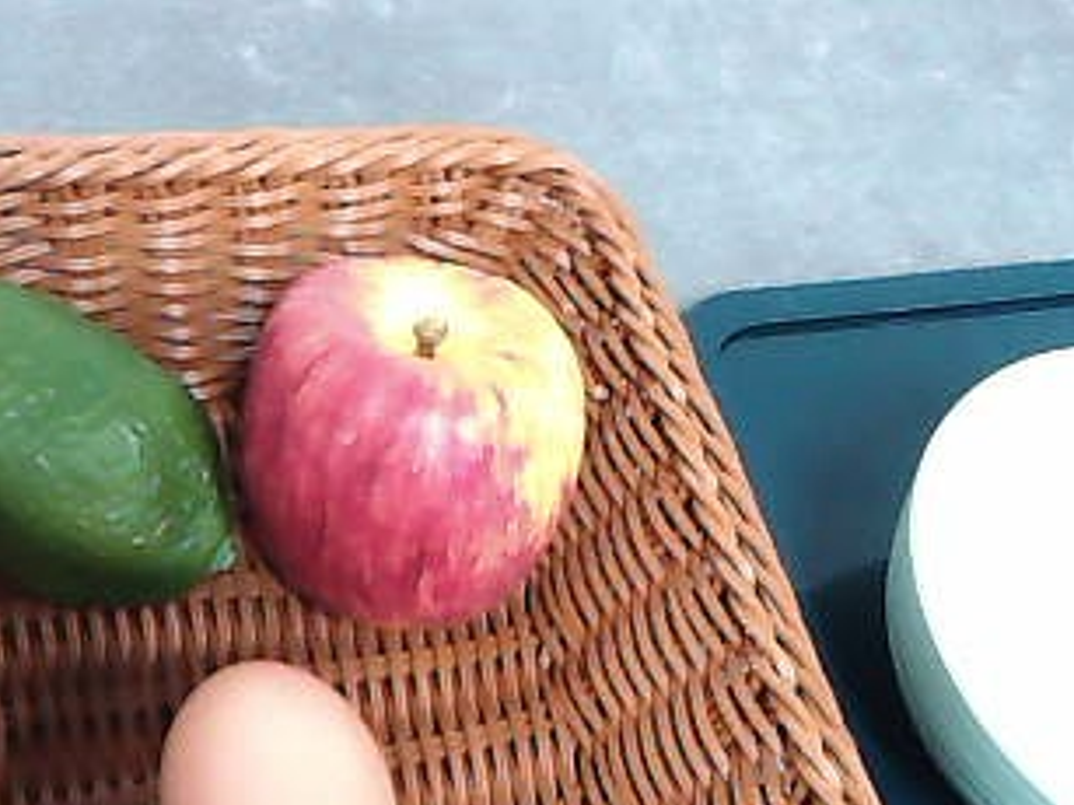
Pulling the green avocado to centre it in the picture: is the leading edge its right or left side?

right

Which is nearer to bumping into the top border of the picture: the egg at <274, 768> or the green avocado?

the green avocado

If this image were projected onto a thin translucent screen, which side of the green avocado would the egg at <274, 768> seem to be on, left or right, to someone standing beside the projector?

right

